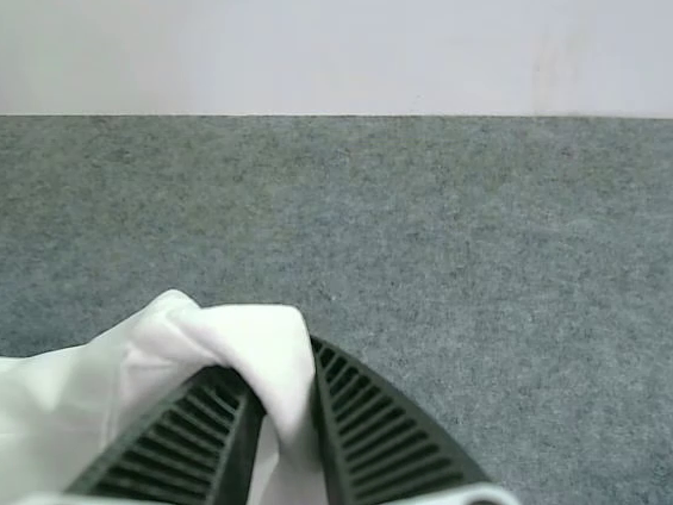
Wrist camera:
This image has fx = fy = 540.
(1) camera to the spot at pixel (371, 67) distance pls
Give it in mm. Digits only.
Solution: 524
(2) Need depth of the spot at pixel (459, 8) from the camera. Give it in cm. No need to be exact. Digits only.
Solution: 48
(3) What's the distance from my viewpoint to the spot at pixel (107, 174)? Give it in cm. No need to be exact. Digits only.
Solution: 50
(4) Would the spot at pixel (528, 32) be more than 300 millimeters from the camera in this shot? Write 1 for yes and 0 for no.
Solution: 1
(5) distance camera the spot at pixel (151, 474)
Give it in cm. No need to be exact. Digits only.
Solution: 9
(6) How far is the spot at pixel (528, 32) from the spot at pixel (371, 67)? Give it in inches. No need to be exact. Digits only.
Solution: 6
